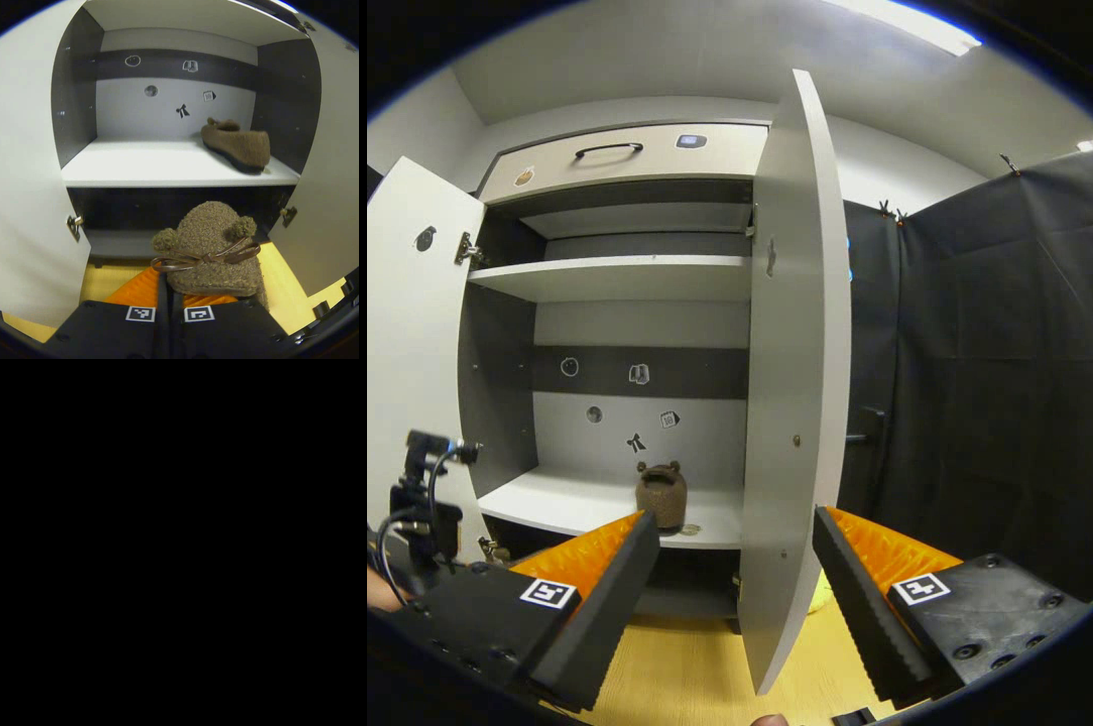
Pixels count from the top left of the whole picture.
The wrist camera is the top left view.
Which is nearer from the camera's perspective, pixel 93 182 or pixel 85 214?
pixel 93 182

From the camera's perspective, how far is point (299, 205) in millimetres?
303

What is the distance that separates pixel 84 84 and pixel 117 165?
9.94 inches

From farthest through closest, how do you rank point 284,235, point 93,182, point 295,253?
point 284,235
point 295,253
point 93,182

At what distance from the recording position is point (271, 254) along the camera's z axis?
18.42 inches

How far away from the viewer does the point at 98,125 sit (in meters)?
0.435

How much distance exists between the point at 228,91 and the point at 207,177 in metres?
0.362

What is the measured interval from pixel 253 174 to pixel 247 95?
0.343m

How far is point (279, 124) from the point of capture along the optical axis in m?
0.375

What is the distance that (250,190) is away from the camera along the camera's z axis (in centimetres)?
52.2

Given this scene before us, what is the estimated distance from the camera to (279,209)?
0.372 metres

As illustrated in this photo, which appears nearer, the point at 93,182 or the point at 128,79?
the point at 93,182

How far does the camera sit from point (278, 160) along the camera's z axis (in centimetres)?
39.8

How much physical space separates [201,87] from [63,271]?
1.922ft

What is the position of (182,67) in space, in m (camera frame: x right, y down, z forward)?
(0.015, -0.365, 0.382)

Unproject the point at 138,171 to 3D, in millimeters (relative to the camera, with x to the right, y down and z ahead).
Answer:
(-68, -16, 273)

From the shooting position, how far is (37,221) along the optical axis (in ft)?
0.488
